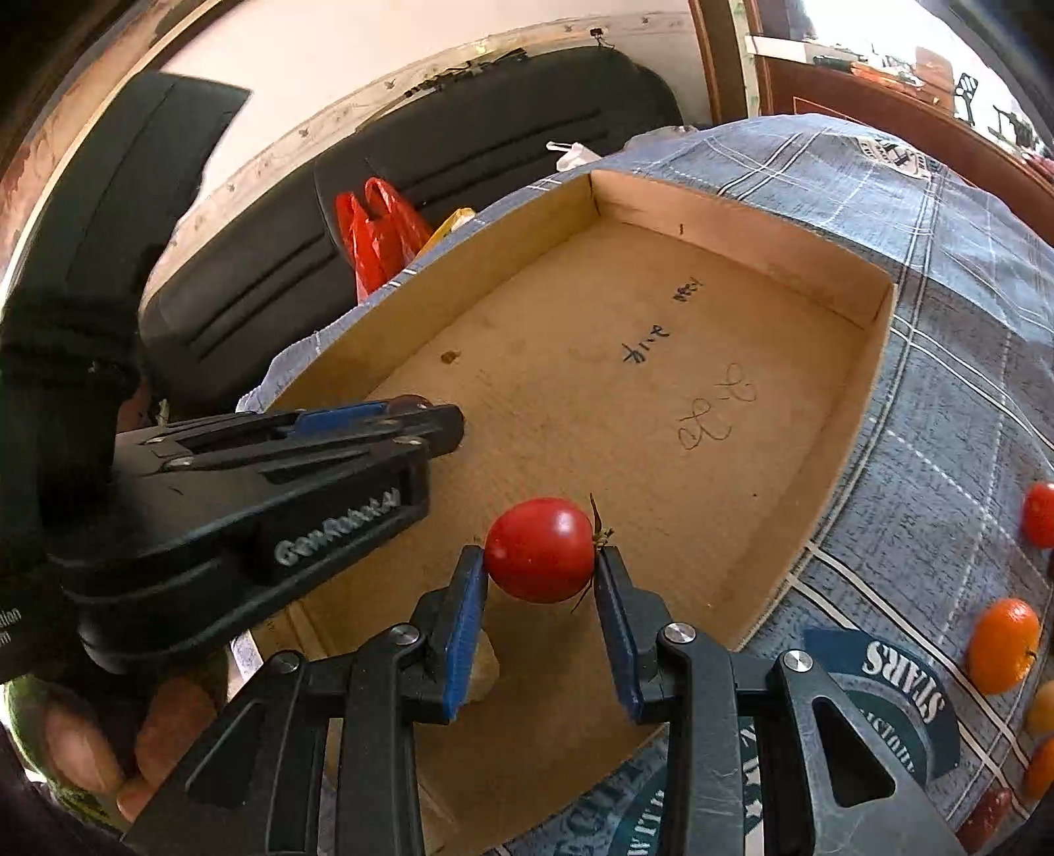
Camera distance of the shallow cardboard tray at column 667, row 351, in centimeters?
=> Roughly 17.4 cm.
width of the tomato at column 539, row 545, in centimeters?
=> Roughly 3.1 cm.
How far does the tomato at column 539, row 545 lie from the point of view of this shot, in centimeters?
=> 10.7 cm.
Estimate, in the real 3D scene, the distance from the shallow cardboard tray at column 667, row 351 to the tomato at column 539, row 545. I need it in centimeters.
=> Around 11.4 cm.
